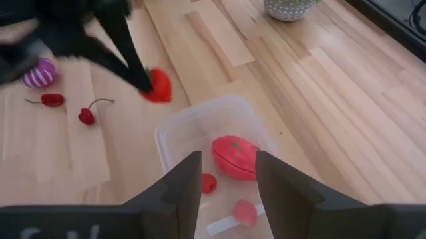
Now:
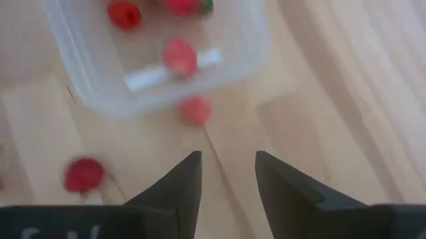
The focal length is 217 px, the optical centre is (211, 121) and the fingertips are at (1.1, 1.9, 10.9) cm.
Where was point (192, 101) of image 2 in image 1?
out of view
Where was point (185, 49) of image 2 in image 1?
[249, 210]
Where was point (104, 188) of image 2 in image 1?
out of view
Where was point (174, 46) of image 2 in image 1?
[241, 208]
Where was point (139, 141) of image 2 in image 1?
out of view
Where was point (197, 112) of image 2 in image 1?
out of view
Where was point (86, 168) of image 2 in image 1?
out of view
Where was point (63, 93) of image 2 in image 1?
out of view
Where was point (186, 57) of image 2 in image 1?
[250, 215]
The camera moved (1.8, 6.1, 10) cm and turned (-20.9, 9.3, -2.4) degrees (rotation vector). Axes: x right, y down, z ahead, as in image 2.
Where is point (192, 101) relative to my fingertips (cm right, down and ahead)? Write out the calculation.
In image 1: out of view, so can't triangulate
Depth by eye ~ 17.0 cm
Right of the camera = (x - centre x) * depth / focal length = (192 - 211) * 17.0 / 217 = -1.5 cm
Down from the camera = (y - centre y) * depth / focal length = (101 - 121) * 17.0 / 217 = -1.6 cm
Offset = (right, down, depth) - fingertips = (-1.5, -1.6, 17.0) - (1.1, 1.9, 10.9) = (-2.6, -3.5, 6.1) cm
Between the fingers? no
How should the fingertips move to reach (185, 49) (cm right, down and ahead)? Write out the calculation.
In image 1: (249, 210)
Lens distortion: small
Corrected for the turn = (249, 210) rotated by (20.9, -9.3, 2.4) degrees = (210, 126)
Shift in y = 126 - 49 = 77 px
Pixels from centre = 126 - 121 = 5 px
Depth = (focal length * move down - pixels from centre * move ahead) / shift = (217 * 6.1 - 5 * 10) / 77 = (1323.7 - 50) / 77 = 1273.7 / 77 = 16.5 cm
Right of the camera = (x - centre x) * depth / focal length = (185 - 211) * 16.5 / 217 = -2.0 cm
Down from the camera = (y - centre y) * depth / focal length = (49 - 121) * 16.5 / 217 = -5.5 cm
Offset = (right, down, depth) - fingertips = (-2.0, -5.5, 16.5) - (1.1, 1.9, 10.9) = (-3.1, -7.4, 5.6) cm
Between the fingers? no
